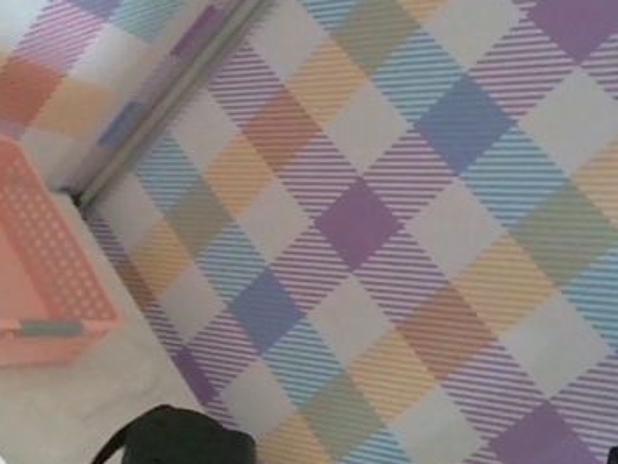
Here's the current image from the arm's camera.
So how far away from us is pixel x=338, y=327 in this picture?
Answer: 89.3 cm
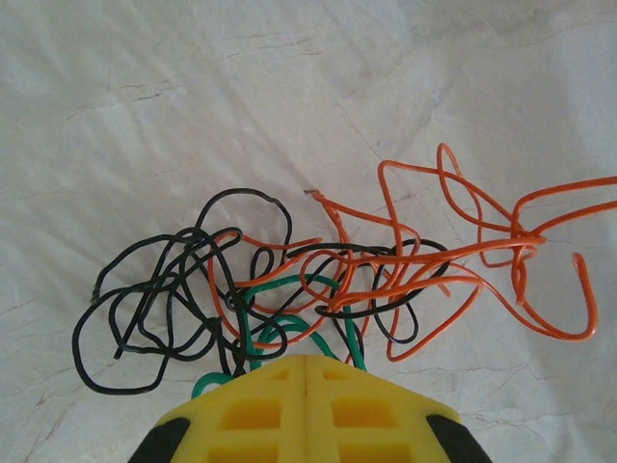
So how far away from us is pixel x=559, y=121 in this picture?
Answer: 24.5 cm
